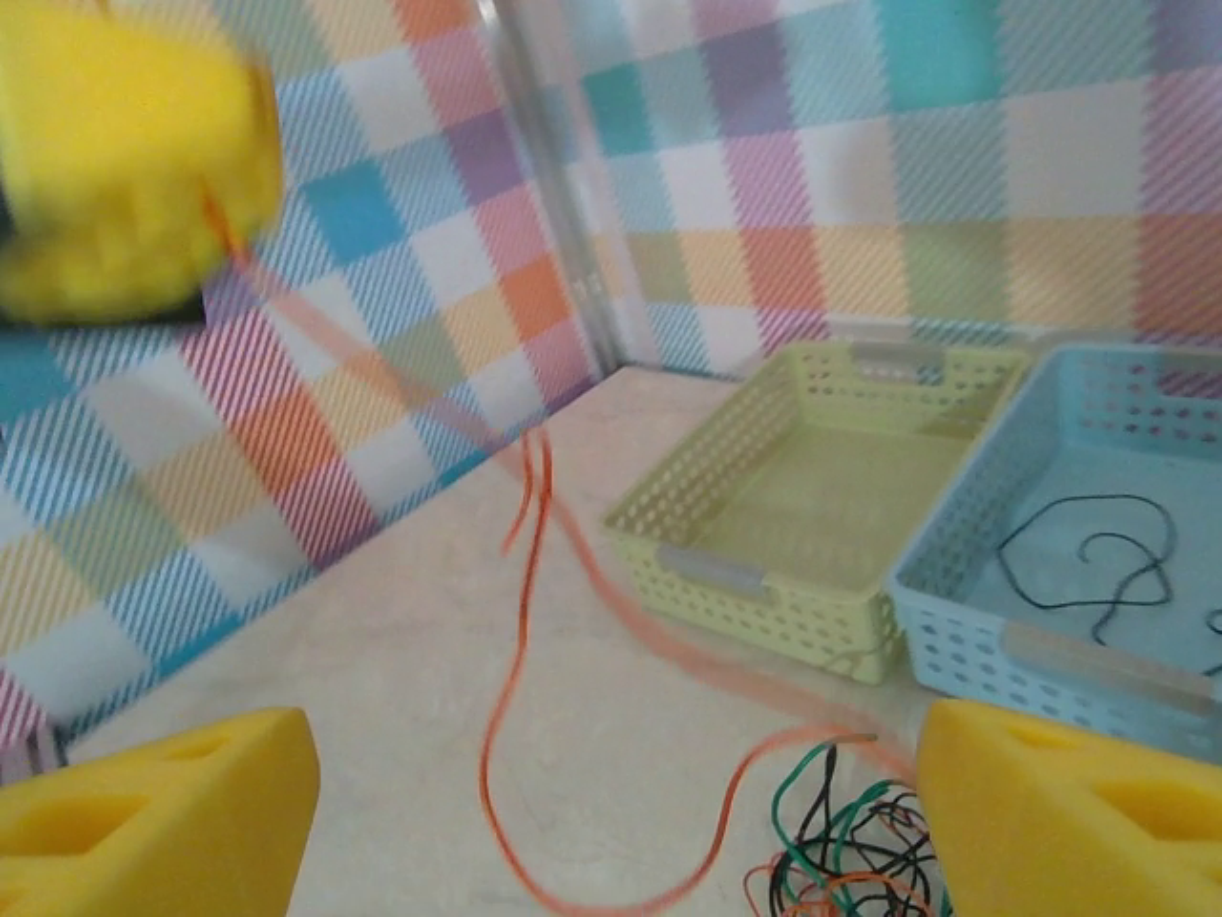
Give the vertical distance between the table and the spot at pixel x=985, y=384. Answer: It's 5.7 cm up.
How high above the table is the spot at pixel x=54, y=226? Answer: It's 37.6 cm up.
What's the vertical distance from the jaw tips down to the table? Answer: I'd estimate 30.2 cm.
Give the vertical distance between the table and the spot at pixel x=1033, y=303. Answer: It's 9.5 cm up.
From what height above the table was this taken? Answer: The camera is at 37.6 cm.
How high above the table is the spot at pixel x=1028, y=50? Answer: Its height is 27.9 cm.
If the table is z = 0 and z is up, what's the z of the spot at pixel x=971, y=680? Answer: It's 2.7 cm up.
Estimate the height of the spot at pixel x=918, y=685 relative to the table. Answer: Its height is 0.0 cm.
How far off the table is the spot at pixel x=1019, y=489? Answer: It's 2.1 cm up.
